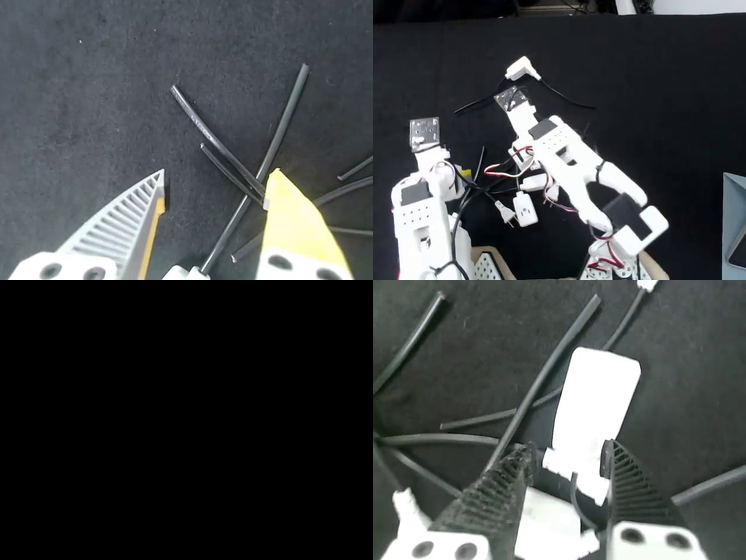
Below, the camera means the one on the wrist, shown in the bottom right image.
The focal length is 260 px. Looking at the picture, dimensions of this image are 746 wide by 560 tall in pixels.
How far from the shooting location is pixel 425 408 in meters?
0.146

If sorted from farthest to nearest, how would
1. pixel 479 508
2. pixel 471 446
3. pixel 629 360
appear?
pixel 471 446
pixel 629 360
pixel 479 508

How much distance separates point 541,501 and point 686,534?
3.53 inches

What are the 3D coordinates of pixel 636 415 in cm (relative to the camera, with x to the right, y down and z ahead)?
(4.4, 0.0, 14.4)

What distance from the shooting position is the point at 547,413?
0.145 m

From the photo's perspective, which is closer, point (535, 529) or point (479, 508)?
point (479, 508)

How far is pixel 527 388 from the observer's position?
0.465 feet

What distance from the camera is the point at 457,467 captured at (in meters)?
0.154

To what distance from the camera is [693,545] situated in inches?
2.85

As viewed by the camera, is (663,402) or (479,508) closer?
(479,508)

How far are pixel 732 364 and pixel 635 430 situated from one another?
0.191ft

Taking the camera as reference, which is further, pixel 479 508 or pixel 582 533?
pixel 582 533

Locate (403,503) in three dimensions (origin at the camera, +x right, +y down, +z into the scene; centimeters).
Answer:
(-9.1, 5.2, 15.9)

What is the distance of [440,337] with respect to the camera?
0.447 feet

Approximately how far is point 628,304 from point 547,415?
0.227ft

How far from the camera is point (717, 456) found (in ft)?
0.486

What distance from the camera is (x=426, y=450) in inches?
5.98

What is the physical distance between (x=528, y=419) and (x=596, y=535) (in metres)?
0.081

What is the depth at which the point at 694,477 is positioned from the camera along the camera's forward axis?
15.2cm

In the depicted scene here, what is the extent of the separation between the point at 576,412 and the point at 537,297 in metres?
0.060

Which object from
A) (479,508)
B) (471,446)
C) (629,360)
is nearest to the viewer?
(479,508)

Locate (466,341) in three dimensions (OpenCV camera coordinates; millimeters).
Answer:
(-46, -38, 136)
